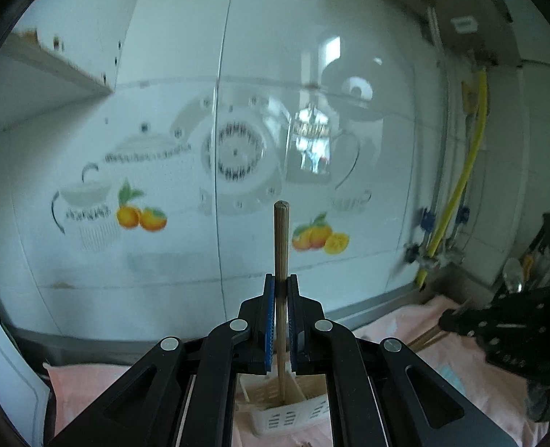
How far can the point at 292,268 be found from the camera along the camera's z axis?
0.322 meters

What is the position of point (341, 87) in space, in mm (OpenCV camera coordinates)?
(89, -184, 252)

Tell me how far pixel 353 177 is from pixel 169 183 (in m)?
0.244

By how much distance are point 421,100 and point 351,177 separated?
229mm

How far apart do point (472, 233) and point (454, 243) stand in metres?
0.142

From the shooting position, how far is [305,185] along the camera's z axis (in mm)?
283

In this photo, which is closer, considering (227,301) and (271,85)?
(271,85)

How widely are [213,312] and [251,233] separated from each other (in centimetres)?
13.5

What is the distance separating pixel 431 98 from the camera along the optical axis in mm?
307

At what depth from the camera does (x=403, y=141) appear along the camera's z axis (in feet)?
1.029

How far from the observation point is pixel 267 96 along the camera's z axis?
9.06 inches

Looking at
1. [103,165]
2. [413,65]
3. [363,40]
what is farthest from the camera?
[413,65]

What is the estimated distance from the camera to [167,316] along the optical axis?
281 mm

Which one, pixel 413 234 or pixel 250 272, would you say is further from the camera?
pixel 413 234

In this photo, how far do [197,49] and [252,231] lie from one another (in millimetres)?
235

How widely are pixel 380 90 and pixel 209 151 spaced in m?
0.267

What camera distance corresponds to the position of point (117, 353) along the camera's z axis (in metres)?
0.250

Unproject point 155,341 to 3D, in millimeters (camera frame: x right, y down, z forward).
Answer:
(-194, 188, 287)

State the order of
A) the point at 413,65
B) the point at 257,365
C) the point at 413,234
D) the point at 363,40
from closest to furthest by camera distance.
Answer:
the point at 257,365
the point at 363,40
the point at 413,65
the point at 413,234

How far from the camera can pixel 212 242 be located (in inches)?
10.54

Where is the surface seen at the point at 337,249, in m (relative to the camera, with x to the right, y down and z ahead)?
(0.097, 0.041, 0.337)

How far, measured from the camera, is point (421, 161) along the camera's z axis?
342 mm
